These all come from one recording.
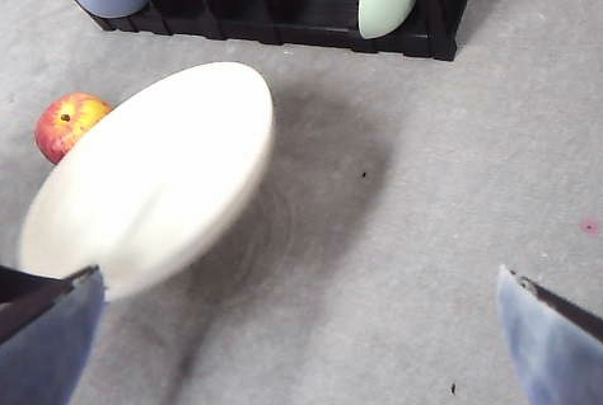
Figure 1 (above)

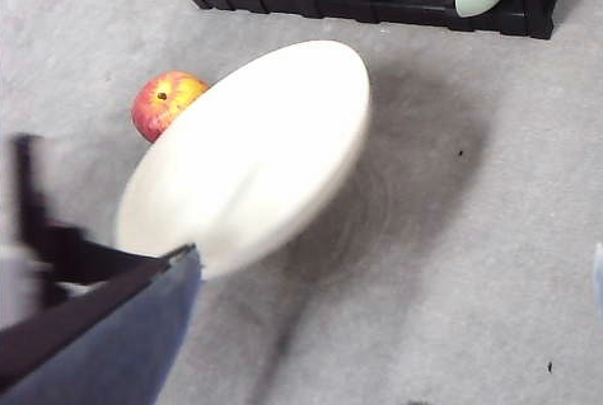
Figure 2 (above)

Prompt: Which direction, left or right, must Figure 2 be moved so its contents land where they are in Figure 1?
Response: Left

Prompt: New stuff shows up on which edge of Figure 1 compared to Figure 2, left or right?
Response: Right

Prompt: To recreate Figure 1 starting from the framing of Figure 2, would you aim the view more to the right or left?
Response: Right

